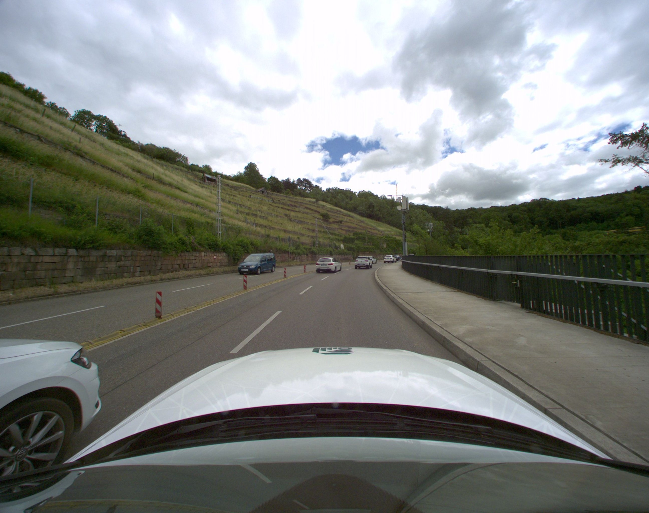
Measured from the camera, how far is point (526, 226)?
13.1 metres

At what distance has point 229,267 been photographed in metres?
22.0

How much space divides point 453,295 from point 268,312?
5987 millimetres

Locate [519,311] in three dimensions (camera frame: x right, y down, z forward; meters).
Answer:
(4.40, 1.29, 5.62)

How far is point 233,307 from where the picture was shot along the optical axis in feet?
24.9

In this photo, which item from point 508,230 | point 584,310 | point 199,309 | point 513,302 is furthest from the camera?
point 508,230

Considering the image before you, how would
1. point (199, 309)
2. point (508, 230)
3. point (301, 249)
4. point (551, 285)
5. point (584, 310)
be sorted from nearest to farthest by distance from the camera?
point (584, 310)
point (551, 285)
point (199, 309)
point (508, 230)
point (301, 249)

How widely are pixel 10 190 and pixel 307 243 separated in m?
39.9

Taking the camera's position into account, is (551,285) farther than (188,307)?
No

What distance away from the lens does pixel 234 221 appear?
33.5 meters

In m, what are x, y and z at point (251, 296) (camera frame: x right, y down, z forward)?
(-3.03, 1.59, 9.52)

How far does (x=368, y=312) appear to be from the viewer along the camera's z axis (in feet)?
22.2

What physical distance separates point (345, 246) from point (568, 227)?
50.1m

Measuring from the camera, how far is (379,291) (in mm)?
10726

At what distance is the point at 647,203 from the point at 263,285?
16.6 m

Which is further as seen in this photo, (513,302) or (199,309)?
(199,309)

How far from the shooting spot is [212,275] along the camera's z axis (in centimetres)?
1872

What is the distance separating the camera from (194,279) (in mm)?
16450

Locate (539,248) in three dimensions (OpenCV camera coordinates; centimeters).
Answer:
(892, -28, 1030)

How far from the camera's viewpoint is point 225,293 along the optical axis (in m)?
10.3

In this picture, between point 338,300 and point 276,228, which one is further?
point 276,228

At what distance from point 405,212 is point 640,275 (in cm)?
3206

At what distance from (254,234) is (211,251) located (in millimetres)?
14379
